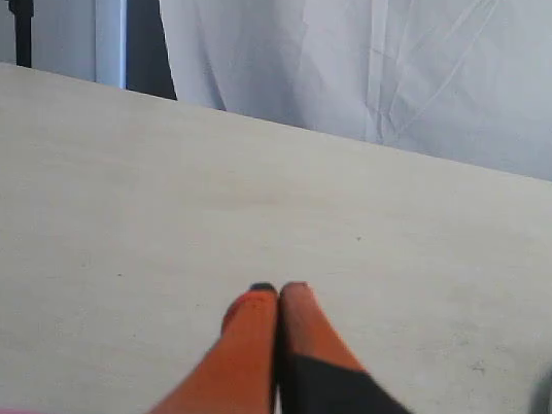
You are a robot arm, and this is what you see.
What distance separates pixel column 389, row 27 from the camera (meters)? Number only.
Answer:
0.704
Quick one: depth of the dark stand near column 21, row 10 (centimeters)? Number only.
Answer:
68.5
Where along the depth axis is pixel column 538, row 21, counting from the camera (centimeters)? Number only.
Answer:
67.0
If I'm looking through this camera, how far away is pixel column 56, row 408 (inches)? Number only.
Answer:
11.0
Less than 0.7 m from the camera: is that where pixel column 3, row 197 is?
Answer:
yes
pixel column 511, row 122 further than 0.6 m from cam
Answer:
yes
